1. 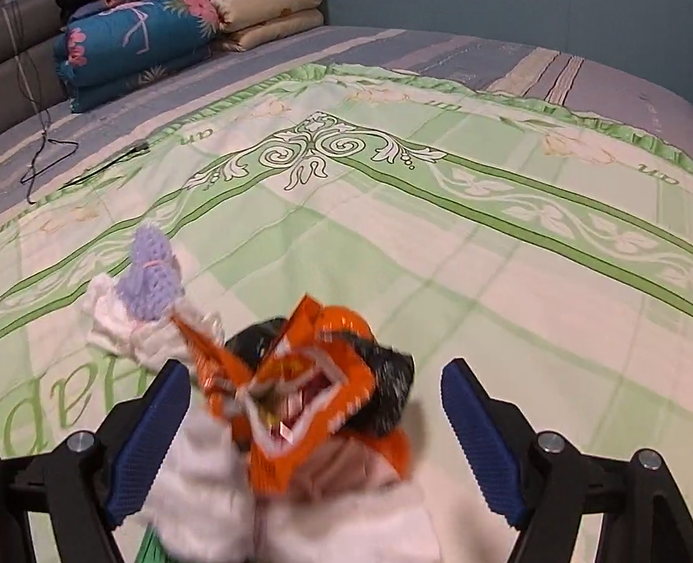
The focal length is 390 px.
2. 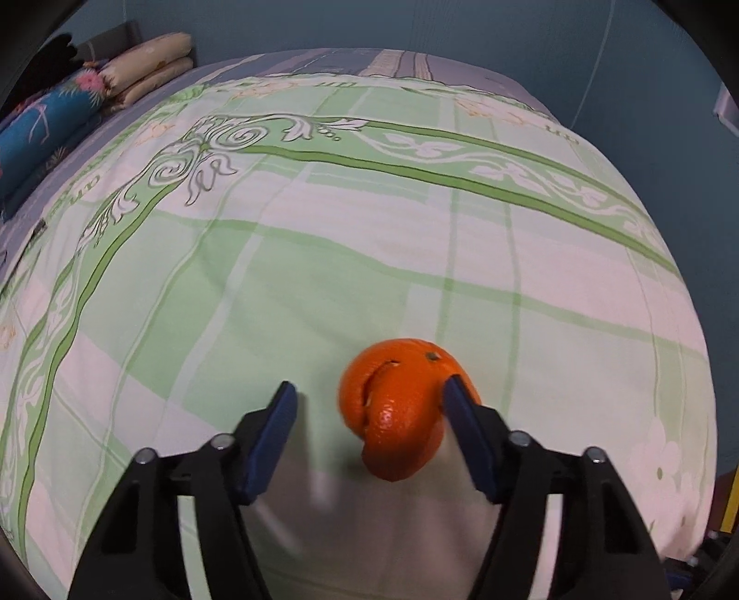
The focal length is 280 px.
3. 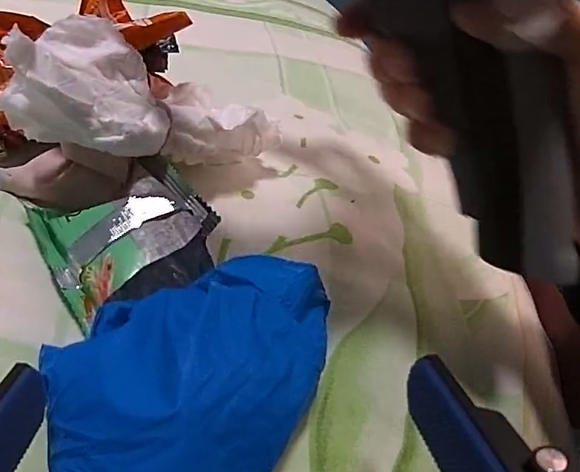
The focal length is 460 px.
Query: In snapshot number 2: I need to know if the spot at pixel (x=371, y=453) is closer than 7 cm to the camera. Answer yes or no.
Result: No.
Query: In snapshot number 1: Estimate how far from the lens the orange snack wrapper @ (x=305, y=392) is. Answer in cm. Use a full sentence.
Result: The depth of the orange snack wrapper @ (x=305, y=392) is 16.6 cm.
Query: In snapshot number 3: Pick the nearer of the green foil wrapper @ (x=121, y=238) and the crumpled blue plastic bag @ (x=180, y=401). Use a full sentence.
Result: In the comparison between the green foil wrapper @ (x=121, y=238) and the crumpled blue plastic bag @ (x=180, y=401), the closer to the camera is the crumpled blue plastic bag.
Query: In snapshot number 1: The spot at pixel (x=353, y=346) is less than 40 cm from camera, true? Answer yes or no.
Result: Yes.
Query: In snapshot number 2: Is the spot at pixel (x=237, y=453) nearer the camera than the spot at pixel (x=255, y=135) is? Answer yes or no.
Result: Yes.
